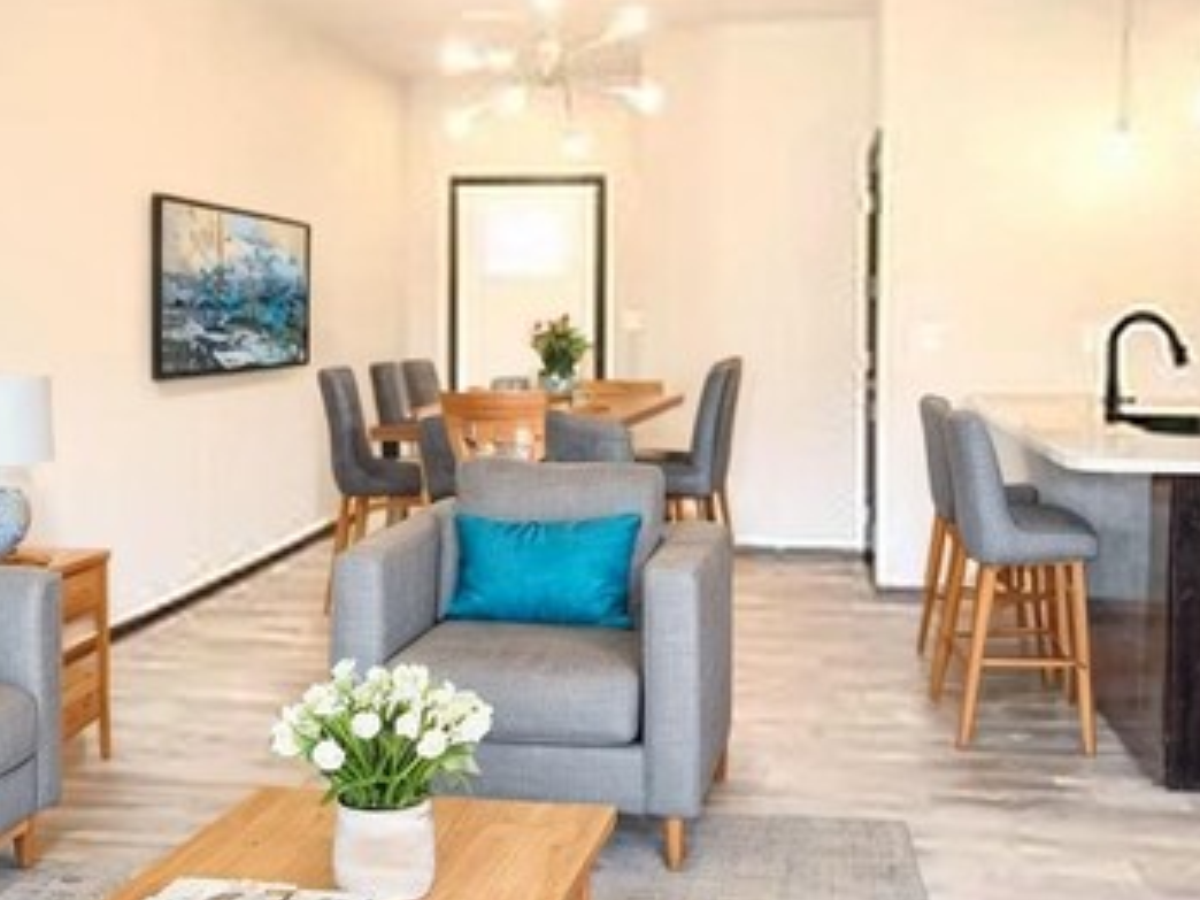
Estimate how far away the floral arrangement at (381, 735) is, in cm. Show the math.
Edge pixels: (270, 735), (488, 735)
Real size ≈ 33.1 cm
Size in pixels = 488 − 270 = 218 px
Focal length ≈ 1470 px
Distance from the camera = focal length × real size / size in pixels = 1470 × 33.1 / 218 = 223.2 cm
